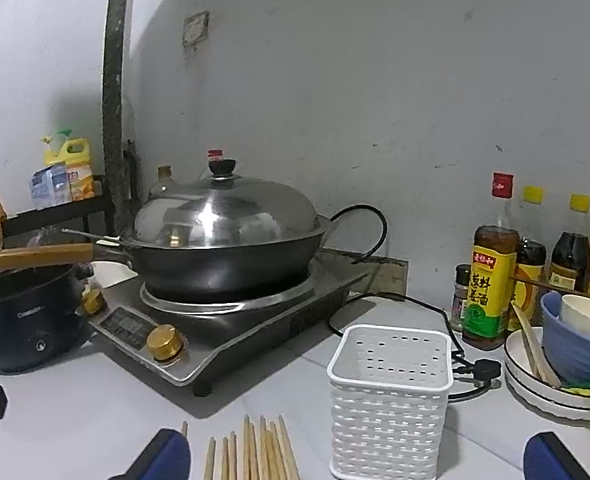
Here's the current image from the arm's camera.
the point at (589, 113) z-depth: 0.483 m
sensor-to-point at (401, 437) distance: 0.286 m
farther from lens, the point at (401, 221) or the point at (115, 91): The point at (115, 91)
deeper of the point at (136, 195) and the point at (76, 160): The point at (136, 195)
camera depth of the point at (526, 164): 0.566 m
